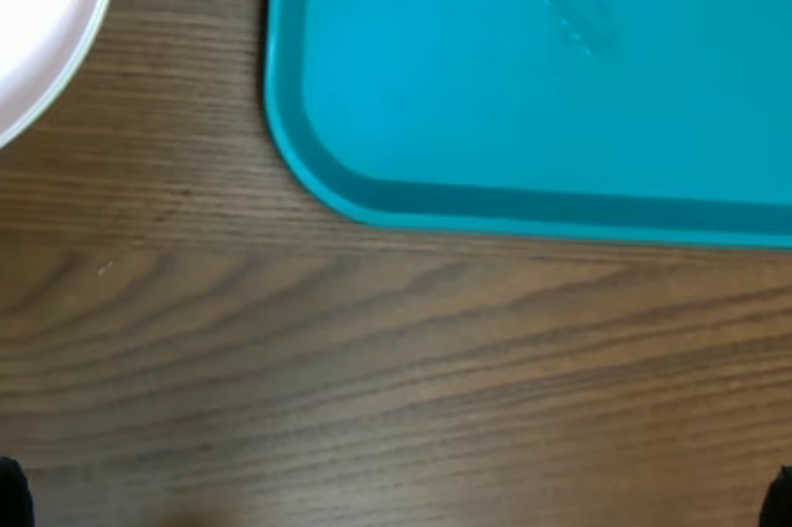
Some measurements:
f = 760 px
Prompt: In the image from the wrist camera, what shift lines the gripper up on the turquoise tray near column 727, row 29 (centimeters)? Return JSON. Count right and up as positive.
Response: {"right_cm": 13.3, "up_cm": 1.3}

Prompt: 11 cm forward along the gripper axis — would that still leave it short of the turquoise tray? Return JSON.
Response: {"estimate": true}

